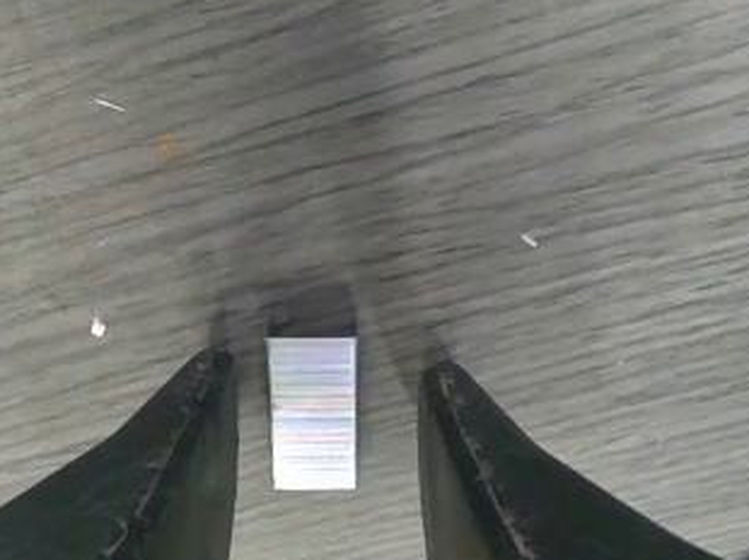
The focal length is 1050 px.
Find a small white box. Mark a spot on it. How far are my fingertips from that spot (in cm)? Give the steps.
Where the fingertips would meet: pixel (326, 388), depth ≈ 14.9 cm
Small white box: pixel (312, 363), depth ≈ 14.6 cm
Ahead = object depth - fingertip depth = 14.6 - 14.9 = -0.3 cm
Right of the fingertips ≈ -0.2 cm
Down from the fingertips ≈ -0.4 cm
Total distance = √(ahead² + right² + down²) = √((-0.3)² + (-0.2)² + (-0.4)²) = 0.5 cm
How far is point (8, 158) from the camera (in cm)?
13.5
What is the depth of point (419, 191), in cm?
13.7
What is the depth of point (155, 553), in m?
0.083
